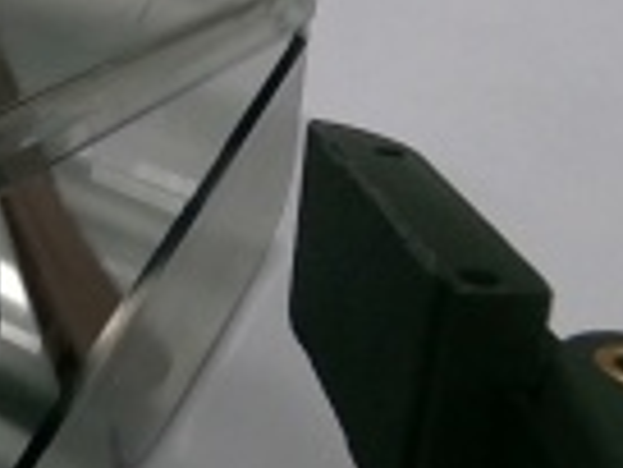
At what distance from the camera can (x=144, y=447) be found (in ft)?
0.499

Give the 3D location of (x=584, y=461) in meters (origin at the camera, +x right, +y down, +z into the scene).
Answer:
(0.017, 0.014, 0.071)

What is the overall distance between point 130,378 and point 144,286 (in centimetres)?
1.5

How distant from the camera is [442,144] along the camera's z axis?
0.196 meters

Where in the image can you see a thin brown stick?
[25, 190]

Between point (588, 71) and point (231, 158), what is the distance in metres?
0.101

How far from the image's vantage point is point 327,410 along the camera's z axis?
0.163 metres

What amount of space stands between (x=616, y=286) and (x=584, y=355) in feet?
0.346

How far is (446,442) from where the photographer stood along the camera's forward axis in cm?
8.2

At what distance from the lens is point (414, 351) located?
82 millimetres

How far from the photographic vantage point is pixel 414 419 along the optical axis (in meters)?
0.083

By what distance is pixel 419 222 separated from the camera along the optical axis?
0.086 meters

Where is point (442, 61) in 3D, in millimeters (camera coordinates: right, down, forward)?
(25, -34, 208)

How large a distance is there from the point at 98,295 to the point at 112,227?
0.027 metres

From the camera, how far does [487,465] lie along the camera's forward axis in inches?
3.28
